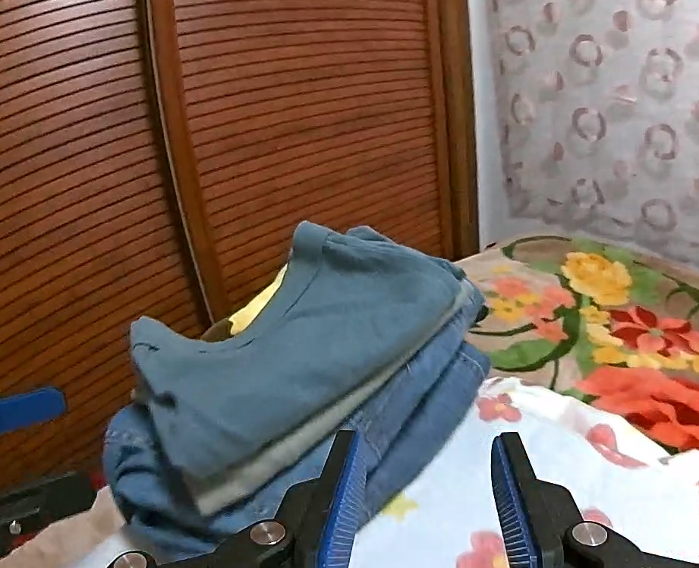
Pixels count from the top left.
Is the floral blanket near (696,357) nearer the camera than point (650,269), or is it the reverse? Tell me briefly.
The floral blanket near (696,357), by the look of it.
Please tell me the depth of the wooden louvred wardrobe near (127,112) as seen from the camera. Answer in a sentence.
The camera is 28.2 inches from the wooden louvred wardrobe near (127,112).
For this image, determine the depth of point (80,241). Answer in a sentence.
The camera is 28.1 inches from point (80,241).
